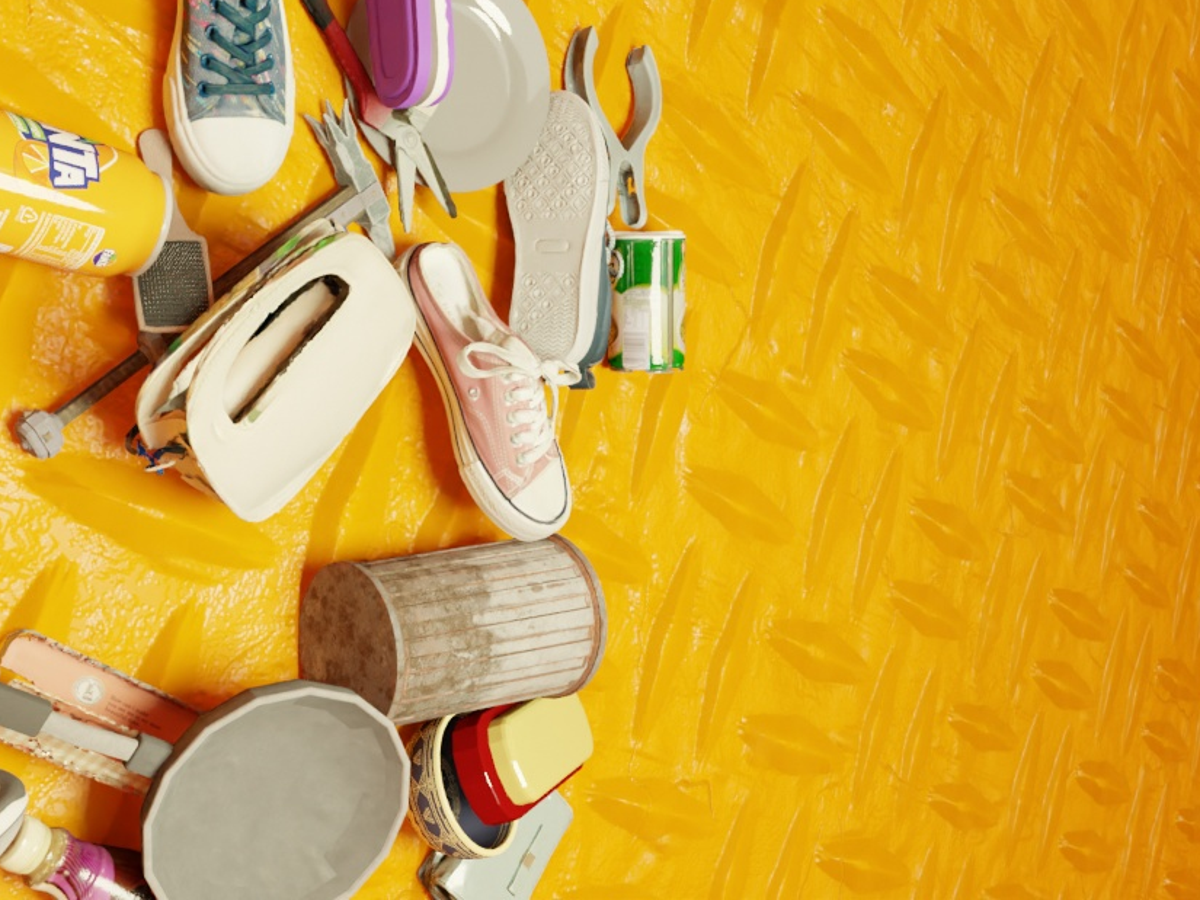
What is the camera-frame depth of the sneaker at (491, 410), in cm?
98.1
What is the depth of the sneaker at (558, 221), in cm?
107.1
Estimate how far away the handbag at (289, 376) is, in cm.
83.1
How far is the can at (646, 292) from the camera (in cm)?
115.3
